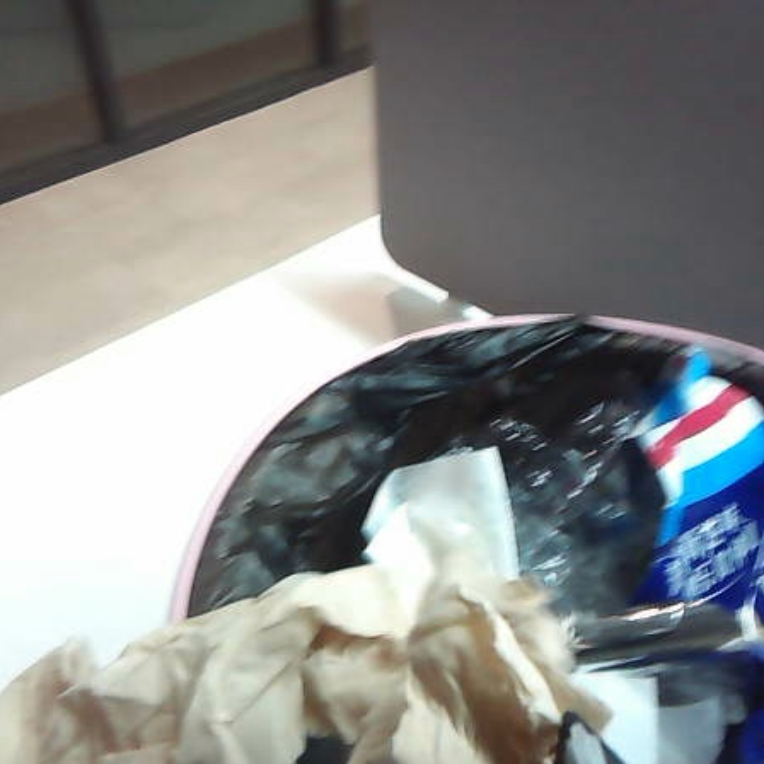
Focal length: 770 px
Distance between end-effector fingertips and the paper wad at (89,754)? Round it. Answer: roughly 11 cm
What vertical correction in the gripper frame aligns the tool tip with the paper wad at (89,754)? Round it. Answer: down 9 cm
